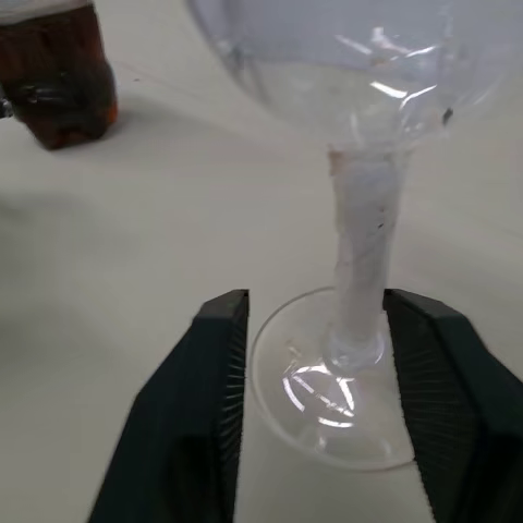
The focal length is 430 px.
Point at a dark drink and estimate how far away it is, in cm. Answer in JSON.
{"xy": [47, 64], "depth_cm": 24.4}
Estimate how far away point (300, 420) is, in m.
0.139
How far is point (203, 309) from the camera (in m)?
0.081
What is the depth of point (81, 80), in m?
0.259
